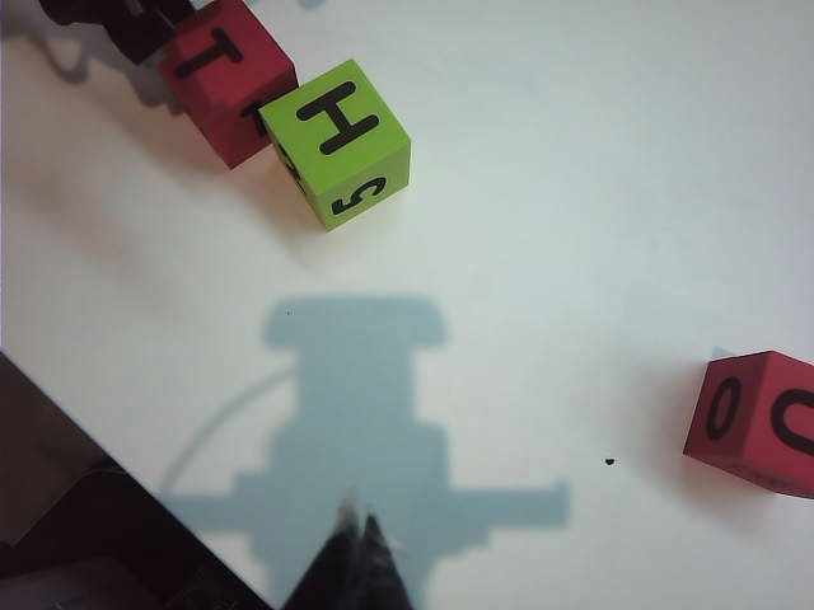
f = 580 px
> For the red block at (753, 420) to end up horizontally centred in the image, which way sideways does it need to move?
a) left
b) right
a
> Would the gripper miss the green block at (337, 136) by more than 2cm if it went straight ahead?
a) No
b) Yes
b
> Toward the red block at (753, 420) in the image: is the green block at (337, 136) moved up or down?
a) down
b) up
a
